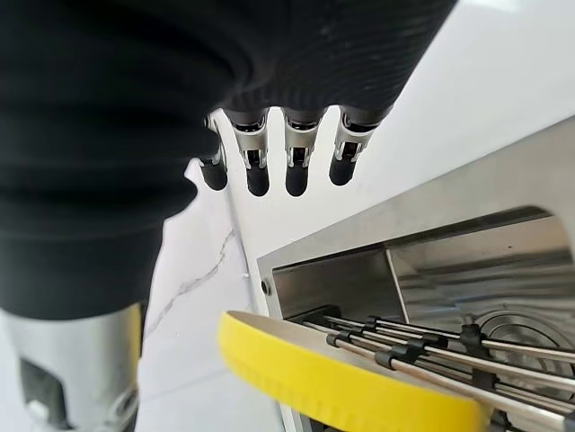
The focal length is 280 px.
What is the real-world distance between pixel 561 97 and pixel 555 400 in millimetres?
113

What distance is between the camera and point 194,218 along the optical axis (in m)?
0.497

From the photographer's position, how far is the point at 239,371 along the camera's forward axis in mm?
147

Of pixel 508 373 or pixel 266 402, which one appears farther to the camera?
pixel 266 402

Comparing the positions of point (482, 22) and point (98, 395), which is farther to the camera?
point (482, 22)

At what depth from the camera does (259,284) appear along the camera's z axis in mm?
514

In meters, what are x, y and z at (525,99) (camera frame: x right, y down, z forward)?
(0.091, -0.047, 0.101)

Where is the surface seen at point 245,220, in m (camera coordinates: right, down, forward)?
(-0.050, -0.017, 0.518)

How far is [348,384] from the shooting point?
115mm

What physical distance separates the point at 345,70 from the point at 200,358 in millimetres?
484

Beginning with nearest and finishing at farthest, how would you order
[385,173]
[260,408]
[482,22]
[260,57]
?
[260,57]
[482,22]
[385,173]
[260,408]

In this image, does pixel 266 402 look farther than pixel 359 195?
Yes

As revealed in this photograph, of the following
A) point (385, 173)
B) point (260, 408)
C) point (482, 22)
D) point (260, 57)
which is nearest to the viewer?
point (260, 57)

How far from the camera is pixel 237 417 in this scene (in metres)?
0.464

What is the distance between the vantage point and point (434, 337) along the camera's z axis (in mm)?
147

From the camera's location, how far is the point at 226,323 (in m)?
0.161

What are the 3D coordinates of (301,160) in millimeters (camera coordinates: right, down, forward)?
(16, -37, 154)

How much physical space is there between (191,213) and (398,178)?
395 millimetres

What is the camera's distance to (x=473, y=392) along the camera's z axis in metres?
0.115

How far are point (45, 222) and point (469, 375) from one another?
0.165m

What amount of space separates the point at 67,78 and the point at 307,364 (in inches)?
4.80

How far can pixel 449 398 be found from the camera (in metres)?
0.109
